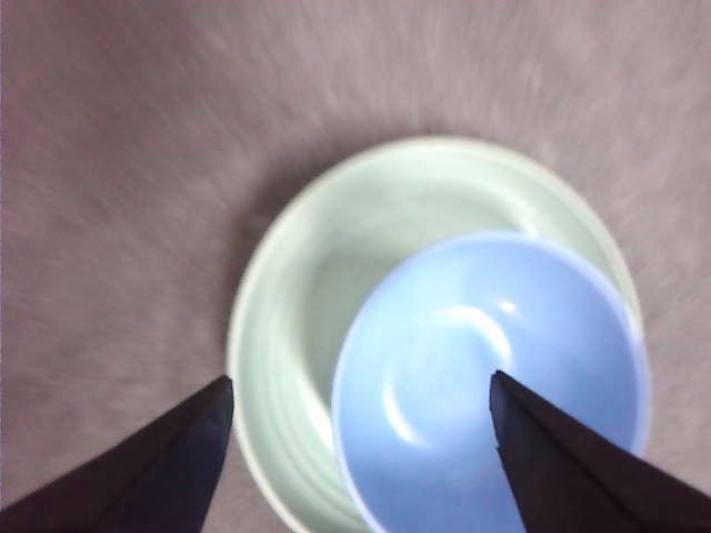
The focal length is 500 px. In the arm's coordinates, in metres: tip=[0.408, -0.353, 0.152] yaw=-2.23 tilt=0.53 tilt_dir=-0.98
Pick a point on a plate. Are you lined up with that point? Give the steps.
Plate: at (321, 255)
Where the gripper would land: (320, 366)
Offset right in the image: about -0.001 m
Offset up in the image: about 0.051 m
Image right, in the arm's axes = (cos(yaw), sin(yaw)) = (cos(-2.23), sin(-2.23)) = (-0.612, -0.790)
Image up, in the arm's axes = (-sin(yaw), cos(yaw)) = (0.790, -0.612)
Move = offset right * image right + offset up * image up = -0.001 * (-0.612, -0.790) + 0.051 * (0.790, -0.612) = (0.041, -0.030) m
New position = tip + move = (0.408, -0.353) + (0.041, -0.030) = (0.449, -0.383) m
Length of the move = sqrt(0.041^2 + (-0.030)^2) = 0.051 m
Lined up (within 0.02 m)? 0.051 >= 0.02, so no
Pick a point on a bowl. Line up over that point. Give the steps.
Bowl: at (466, 333)
Where the gripper would land: (320, 366)
Offset right in the image: about 0.073 m
Offset up in the image: about 0.016 m
Image right, in the arm's axes = (cos(yaw), sin(yaw)) = (cos(-2.23), sin(-2.23)) = (-0.612, -0.790)
Image up, in the arm's axes = (-sin(yaw), cos(yaw)) = (0.790, -0.612)
Move = offset right * image right + offset up * image up = 0.073 * (-0.612, -0.790) + 0.016 * (0.790, -0.612) = (-0.032, -0.067) m
New position = tip + move = (0.408, -0.353) + (-0.032, -0.067) = (0.376, -0.420) m
Length of the move = sqrt((-0.032)^2 + (-0.067)^2) = 0.074 m
Lined up before moving (within 0.02 m)? 0.074 >= 0.02, so no
